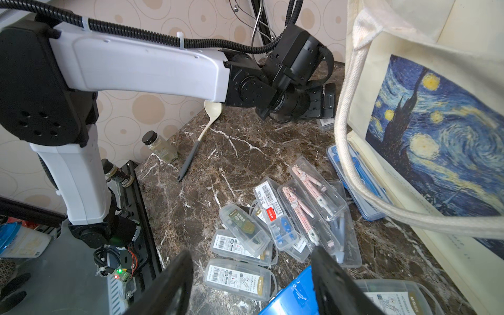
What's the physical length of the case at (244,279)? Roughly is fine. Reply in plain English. close to 13 cm
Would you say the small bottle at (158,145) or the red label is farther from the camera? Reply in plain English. The small bottle lies farther out.
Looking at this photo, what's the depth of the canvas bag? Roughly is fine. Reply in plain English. I'd say 20 cm.
